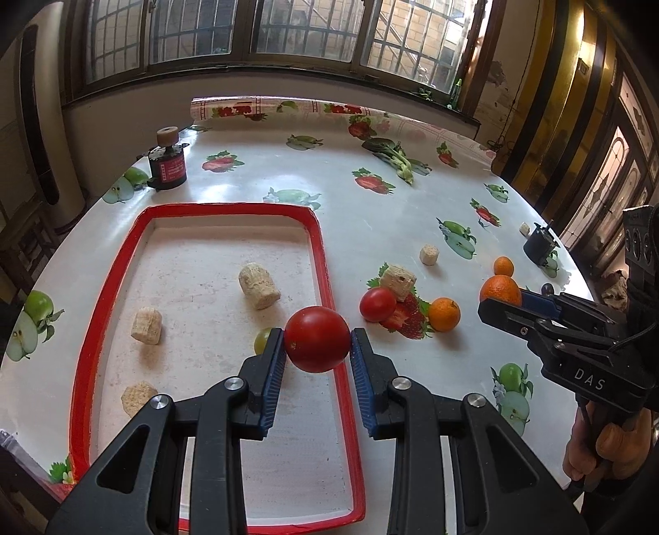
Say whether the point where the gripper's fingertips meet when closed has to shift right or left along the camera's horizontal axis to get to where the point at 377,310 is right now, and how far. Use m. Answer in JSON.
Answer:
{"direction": "right", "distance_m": 0.054}

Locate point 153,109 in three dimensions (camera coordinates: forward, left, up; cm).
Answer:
(104.4, 96.3, 95.3)

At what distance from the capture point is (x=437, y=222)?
14.73 inches

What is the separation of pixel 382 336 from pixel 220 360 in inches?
5.68

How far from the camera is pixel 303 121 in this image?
538 millimetres

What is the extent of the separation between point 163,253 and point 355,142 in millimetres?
503

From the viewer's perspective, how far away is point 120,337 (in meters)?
0.172

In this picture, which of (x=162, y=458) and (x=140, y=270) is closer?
(x=162, y=458)

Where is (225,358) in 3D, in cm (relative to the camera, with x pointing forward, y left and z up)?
(18.5, 7.3, -7.1)

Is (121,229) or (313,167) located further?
(313,167)

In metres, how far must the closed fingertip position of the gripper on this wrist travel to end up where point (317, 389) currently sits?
0.077

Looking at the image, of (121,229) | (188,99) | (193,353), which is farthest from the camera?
(188,99)

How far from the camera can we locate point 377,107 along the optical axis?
112.6 cm

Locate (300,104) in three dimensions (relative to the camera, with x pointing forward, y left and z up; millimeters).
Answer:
(471, 35, 364)

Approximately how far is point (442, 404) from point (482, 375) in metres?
0.195

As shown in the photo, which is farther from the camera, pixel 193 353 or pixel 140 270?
pixel 140 270

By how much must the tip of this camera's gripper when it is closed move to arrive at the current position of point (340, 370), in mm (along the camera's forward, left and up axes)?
(43, -18, -38)

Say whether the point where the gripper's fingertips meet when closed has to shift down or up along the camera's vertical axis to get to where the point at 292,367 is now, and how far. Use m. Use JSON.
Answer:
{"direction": "down", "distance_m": 0.042}

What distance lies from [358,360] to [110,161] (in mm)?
2016

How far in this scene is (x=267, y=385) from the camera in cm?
8.3

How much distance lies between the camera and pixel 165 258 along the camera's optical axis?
23.9cm

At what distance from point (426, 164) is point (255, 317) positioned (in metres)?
0.567

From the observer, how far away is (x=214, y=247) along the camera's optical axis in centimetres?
26.0

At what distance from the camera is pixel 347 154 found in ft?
1.628

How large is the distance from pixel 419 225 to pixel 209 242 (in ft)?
0.953

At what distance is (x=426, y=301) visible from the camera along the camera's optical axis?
260mm

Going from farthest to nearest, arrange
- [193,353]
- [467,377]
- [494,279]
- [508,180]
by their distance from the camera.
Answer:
[508,180] → [467,377] → [193,353] → [494,279]
